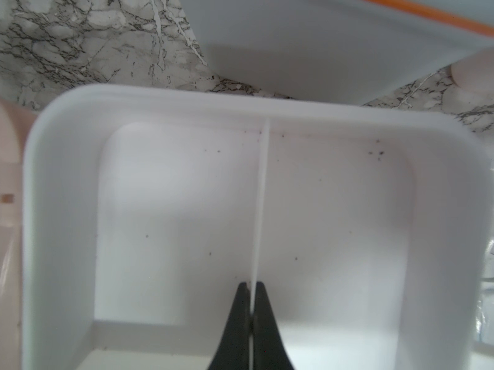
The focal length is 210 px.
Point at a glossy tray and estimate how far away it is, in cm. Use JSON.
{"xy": [171, 208], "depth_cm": 9.9}
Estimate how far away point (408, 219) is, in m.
0.099
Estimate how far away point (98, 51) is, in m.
0.195
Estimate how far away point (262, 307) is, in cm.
7.7
